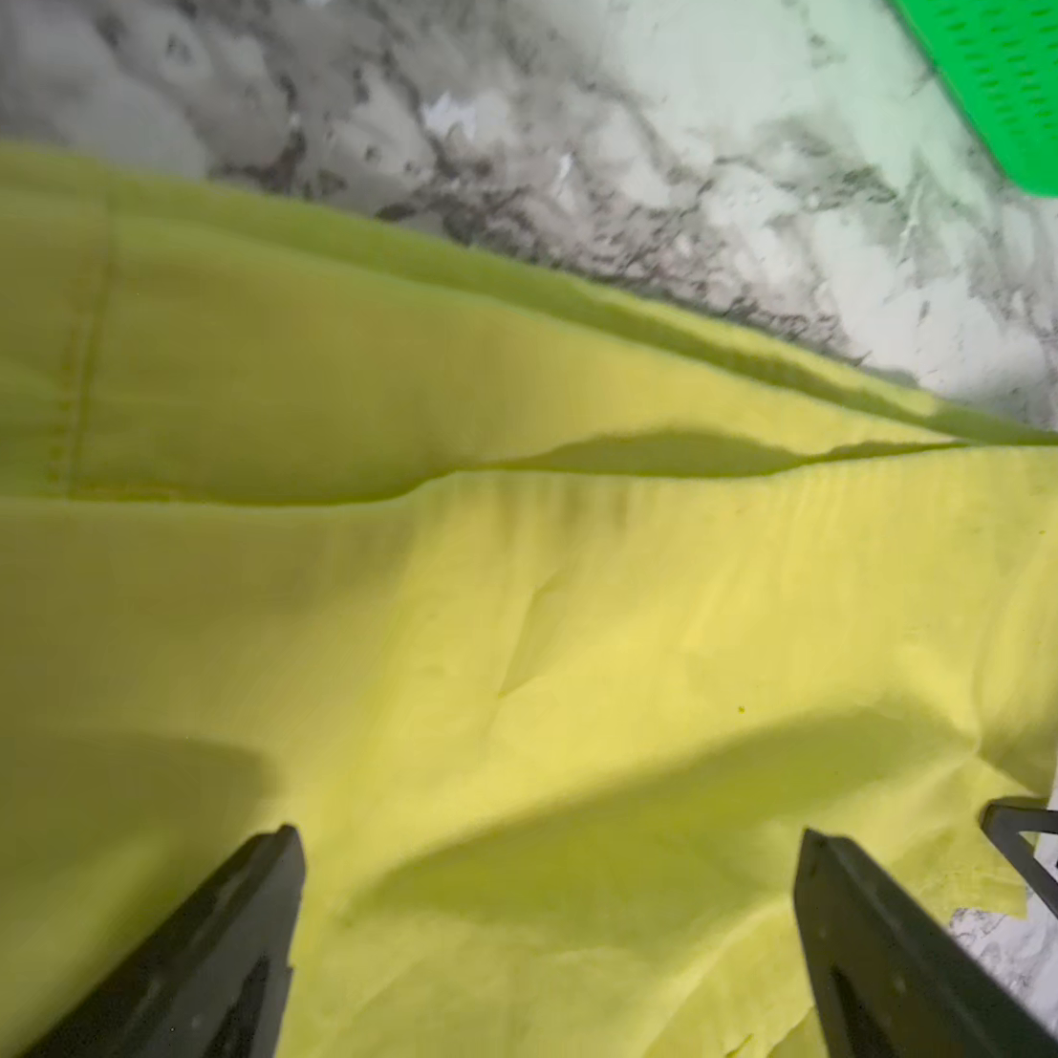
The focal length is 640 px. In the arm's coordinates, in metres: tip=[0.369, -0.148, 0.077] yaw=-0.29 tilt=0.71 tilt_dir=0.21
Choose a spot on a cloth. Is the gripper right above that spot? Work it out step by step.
Cloth: pixel (413, 607)
Spot straight below the gripper: (410, 732)
Error right in the picture ≈ 0.001 m
Error up in the picture ≈ 0.025 m
Picture right, in the arm's axes = (cos(yaw), sin(yaw)) = (cos(-0.29), sin(-0.29)) = (0.958, -0.286)
Picture up, in the arm's axes = (-sin(yaw), cos(yaw)) = (0.286, 0.958)
Move = error right * picture right + error up * picture up = 0.001 * (0.958, -0.286) + 0.025 * (0.286, 0.958) = (0.008, 0.024) m
New position = tip + move = (0.369, -0.148) + (0.008, 0.024) = (0.377, -0.124) m
Length of the move = sqrt(0.008^2 + 0.024^2) = 0.025 m
Lined up (within 0.02 m)? 0.025 >= 0.02, so no
